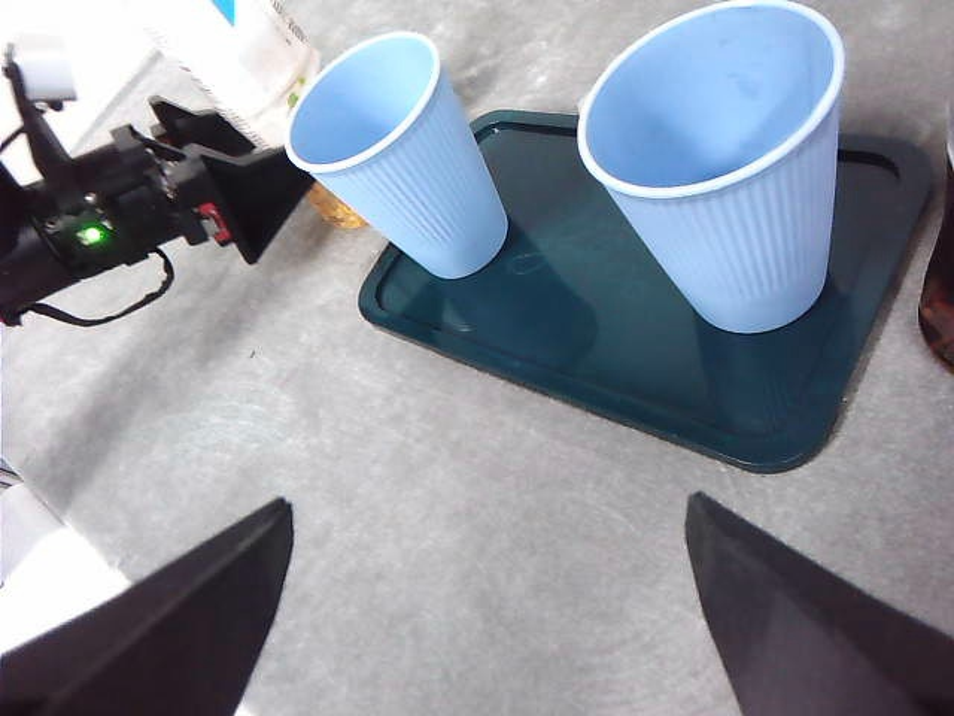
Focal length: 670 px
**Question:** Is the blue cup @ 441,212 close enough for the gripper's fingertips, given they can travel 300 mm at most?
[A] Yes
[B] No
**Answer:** [A] Yes

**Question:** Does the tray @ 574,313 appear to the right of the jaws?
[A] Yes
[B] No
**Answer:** [A] Yes

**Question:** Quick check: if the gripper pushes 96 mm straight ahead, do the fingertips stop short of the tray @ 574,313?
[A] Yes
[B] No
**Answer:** [A] Yes

